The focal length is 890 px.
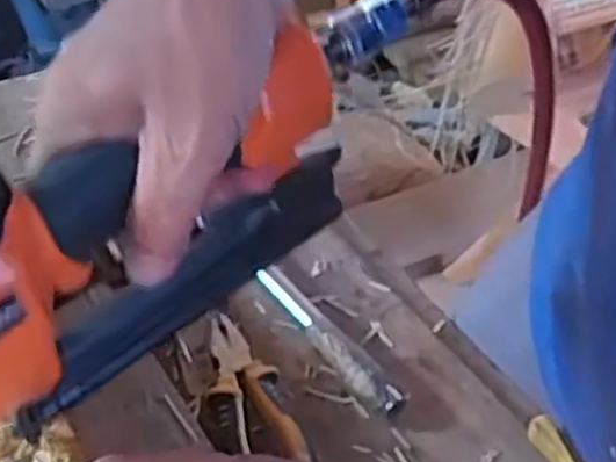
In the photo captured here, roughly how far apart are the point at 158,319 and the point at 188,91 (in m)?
0.137

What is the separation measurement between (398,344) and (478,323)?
2.34 inches

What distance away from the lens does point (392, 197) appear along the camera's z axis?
201.7 cm

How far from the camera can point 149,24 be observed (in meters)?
0.298

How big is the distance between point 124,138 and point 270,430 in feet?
0.997

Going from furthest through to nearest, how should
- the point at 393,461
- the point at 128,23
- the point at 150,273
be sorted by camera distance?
the point at 393,461 > the point at 150,273 > the point at 128,23

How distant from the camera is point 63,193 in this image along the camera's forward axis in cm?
31.8

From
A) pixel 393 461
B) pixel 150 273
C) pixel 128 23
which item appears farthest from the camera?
pixel 393 461

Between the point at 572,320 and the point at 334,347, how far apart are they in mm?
198

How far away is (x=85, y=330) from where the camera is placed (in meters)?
0.384

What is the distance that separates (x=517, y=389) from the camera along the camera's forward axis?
63.0 cm

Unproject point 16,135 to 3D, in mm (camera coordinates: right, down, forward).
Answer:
(-261, -86, 784)

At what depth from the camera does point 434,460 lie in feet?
1.900

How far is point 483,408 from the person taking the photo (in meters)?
0.614

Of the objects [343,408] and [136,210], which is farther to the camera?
[343,408]

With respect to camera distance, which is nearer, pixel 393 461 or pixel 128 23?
pixel 128 23

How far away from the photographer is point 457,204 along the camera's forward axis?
6.617 feet

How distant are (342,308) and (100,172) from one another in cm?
37.8

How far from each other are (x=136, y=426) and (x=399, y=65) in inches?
86.33

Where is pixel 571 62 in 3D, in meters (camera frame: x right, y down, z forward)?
(0.503, -0.323, 1.771)

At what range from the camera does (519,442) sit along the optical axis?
1.944 ft

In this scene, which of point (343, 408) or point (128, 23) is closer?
point (128, 23)

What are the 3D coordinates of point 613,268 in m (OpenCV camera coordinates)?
(0.124, 0.016, 0.373)
